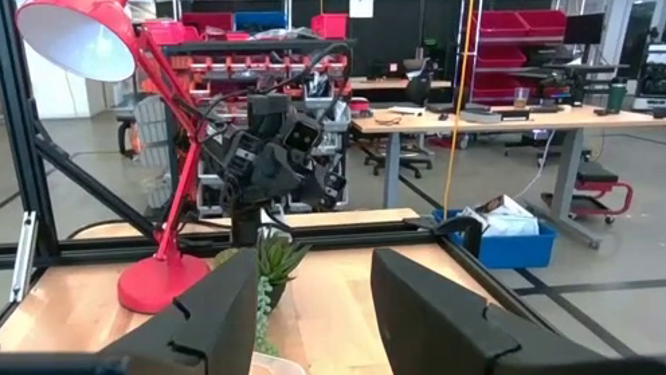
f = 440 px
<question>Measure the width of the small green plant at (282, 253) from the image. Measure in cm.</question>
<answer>5.7 centimetres</answer>
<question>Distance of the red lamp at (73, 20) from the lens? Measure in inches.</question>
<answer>17.2 inches</answer>
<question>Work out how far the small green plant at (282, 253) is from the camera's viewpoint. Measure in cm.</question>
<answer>59.6 centimetres</answer>
